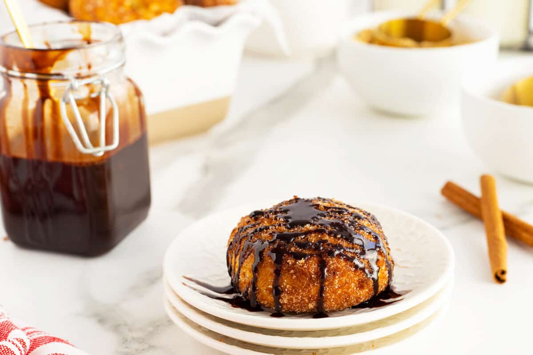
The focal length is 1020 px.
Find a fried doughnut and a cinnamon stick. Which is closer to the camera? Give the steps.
Fried doughnut: at (309, 257), depth ≈ 49.9 cm
Cinnamon stick: at (493, 228), depth ≈ 60.7 cm
Compare the depths: 49.9 < 60.7
Answer: fried doughnut
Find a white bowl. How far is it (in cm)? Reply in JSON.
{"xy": [414, 67], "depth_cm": 78.8}
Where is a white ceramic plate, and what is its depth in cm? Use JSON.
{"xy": [399, 231], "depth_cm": 56.9}
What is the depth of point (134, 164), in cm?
61.6
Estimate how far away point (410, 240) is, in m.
0.56
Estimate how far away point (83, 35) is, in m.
0.62
